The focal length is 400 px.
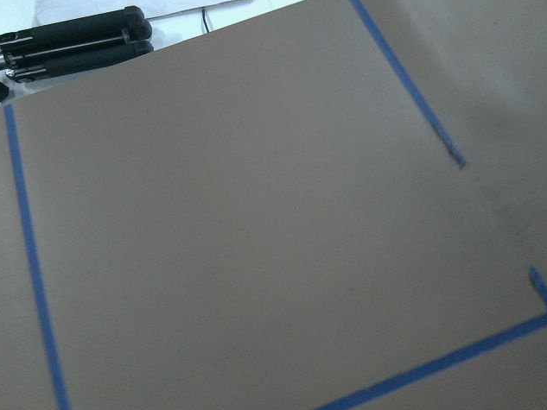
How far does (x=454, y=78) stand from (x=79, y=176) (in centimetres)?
38.9

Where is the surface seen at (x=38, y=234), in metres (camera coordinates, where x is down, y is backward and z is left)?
(0.028, -0.383, 0.224)

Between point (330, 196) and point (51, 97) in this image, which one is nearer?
point (330, 196)

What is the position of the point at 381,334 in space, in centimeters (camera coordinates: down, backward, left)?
(10.6, -32.9, -8.8)

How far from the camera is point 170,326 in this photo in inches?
13.55

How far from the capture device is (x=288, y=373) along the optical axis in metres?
0.32

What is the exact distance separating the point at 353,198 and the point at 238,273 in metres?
0.12

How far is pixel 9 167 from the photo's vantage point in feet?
1.35

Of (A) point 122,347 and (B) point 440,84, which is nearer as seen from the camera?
(A) point 122,347

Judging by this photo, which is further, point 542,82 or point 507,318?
point 542,82

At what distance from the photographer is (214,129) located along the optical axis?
0.41 meters

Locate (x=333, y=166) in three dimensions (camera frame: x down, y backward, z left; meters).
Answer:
(-0.037, -0.384, -0.057)

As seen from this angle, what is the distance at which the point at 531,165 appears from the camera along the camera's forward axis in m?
0.37

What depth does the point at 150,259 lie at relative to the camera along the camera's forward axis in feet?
1.20

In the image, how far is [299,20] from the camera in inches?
17.60

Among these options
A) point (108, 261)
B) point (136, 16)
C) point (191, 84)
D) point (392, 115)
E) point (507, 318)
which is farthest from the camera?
point (136, 16)

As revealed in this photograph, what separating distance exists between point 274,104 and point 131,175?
0.16 metres

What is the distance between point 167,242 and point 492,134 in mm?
323

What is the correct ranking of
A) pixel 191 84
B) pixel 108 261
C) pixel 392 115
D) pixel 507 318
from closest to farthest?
pixel 507 318 → pixel 108 261 → pixel 392 115 → pixel 191 84

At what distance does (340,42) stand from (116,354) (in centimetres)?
37.6

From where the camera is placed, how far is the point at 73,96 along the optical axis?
43.4cm

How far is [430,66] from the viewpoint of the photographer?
41.3cm

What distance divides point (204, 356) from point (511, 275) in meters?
0.27
